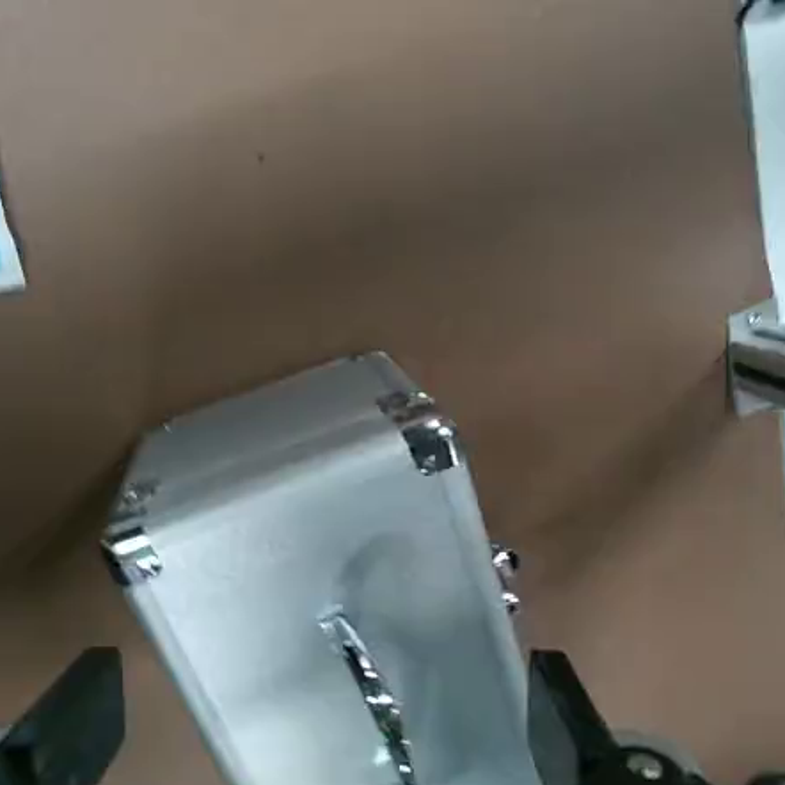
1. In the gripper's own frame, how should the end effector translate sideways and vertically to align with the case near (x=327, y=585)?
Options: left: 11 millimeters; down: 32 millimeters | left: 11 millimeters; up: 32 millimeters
left: 11 millimeters; down: 32 millimeters
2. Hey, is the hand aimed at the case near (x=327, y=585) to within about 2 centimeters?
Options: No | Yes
No
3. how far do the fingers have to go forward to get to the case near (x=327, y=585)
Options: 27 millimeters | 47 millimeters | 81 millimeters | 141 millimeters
141 millimeters
